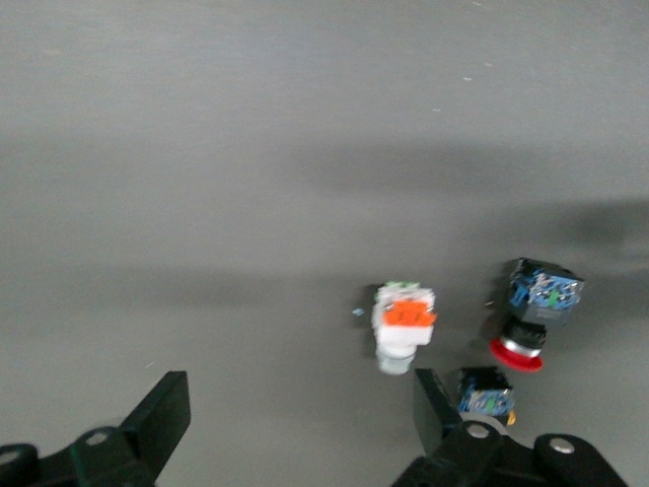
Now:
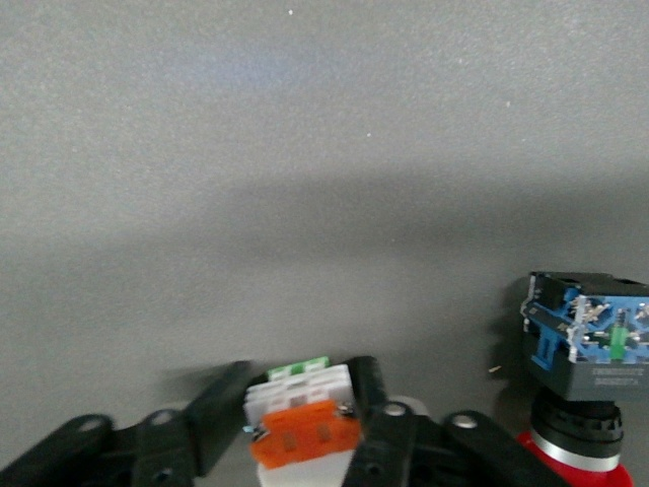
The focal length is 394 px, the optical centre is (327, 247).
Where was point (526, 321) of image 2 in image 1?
[512, 282]
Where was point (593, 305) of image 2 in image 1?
[546, 279]
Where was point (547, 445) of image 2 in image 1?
[507, 343]
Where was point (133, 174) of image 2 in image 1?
[333, 175]
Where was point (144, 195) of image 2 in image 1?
[335, 186]
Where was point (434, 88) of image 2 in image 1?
[494, 157]
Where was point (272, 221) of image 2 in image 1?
[395, 210]
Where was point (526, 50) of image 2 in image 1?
[546, 145]
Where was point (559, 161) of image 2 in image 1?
[548, 203]
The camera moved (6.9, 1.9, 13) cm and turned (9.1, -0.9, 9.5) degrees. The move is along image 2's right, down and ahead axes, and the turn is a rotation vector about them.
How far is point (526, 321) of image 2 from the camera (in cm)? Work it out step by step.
In image 1: (512, 282)
Lens distortion: small
Without the rotation = (512, 282) rotated by (-9.1, 0.9, -9.5) degrees = (532, 314)
Disparity in y = 314 − 321 = -7 px, too small to triangulate
Depth by eye ≈ 15.2 cm
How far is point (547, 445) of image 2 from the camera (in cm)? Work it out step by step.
In image 1: (507, 343)
Lens distortion: small
Without the rotation = (507, 343) rotated by (-9.1, 0.9, -9.5) degrees = (543, 379)
Disparity in y = 379 − 445 = -66 px
Pixels from centre = 379 − 247 = 132 px
Depth = (focal length × move down − pixels from centre × move ahead) ÷ disparity = (394 × 1.9 − 132 × 13) ÷ (-66) = (748.6 − 1716) ÷ (-66) = -967.4 ÷ (-66) = 14.7 cm
